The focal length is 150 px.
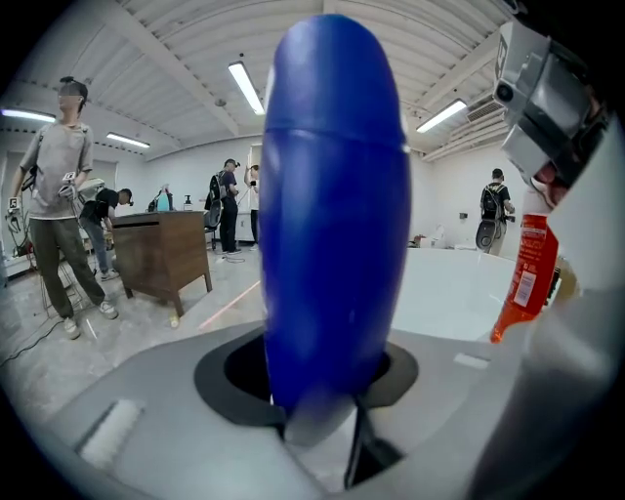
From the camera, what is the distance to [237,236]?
3.063 metres

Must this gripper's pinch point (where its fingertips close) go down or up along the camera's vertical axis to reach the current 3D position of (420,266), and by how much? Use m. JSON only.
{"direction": "down", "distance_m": 0.054}

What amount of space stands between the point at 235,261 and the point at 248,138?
10.511ft

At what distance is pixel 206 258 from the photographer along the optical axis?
1.173 meters

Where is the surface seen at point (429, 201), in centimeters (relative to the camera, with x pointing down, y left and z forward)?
(-132.8, -341.6, 346.5)

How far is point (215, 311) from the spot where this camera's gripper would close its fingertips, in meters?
1.241

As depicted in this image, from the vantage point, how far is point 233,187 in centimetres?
226.6

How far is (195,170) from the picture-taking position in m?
3.116

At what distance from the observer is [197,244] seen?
3.426ft

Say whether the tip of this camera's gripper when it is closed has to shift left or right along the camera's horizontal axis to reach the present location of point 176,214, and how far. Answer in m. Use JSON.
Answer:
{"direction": "left", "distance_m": 0.923}

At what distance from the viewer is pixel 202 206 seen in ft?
10.785

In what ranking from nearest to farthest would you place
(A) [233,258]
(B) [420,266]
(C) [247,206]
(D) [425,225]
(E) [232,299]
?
(B) [420,266]
(E) [232,299]
(A) [233,258]
(C) [247,206]
(D) [425,225]

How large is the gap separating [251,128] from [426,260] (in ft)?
13.732

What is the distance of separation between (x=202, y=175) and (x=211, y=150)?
0.706 m

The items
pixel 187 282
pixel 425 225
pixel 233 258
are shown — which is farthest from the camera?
pixel 425 225

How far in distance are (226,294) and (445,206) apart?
5.018 meters

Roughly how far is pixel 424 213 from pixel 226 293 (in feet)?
15.932

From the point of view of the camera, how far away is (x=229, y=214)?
2.385 meters

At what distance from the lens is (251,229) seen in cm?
304.0

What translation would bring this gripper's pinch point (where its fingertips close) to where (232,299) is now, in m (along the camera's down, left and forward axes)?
(0.406, 0.696, 1.072)

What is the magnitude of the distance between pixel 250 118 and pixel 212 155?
145.0cm

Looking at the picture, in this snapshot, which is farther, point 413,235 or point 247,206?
point 413,235

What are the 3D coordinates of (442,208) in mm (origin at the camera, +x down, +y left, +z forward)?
(-1083, -3648, 3182)

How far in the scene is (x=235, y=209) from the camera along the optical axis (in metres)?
2.462

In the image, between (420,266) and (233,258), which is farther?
(233,258)

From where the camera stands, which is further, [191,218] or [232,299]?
[232,299]

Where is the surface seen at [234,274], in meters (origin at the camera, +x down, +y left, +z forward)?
(0.335, 0.928, 1.680)
